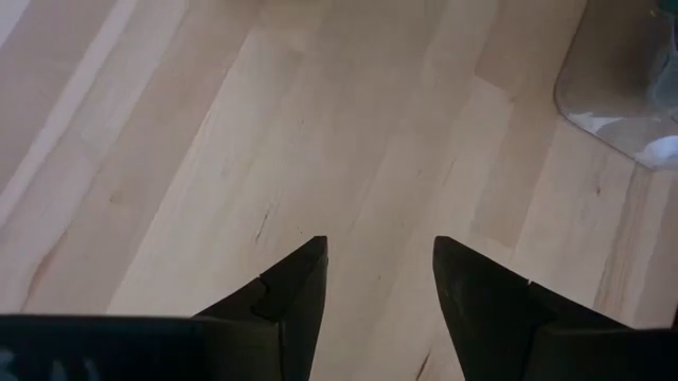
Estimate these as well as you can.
As far as I can tell, the point at [122, 74] is 262 millimeters from the camera.
The point at [391, 23] sits 307 millimeters from the camera.
When the point at [226, 275] and the point at [572, 178] are compared by distance to the camera, the closer is the point at [226, 275].
The distance from the camera to the point at [600, 108] comes out to 337 millimeters.
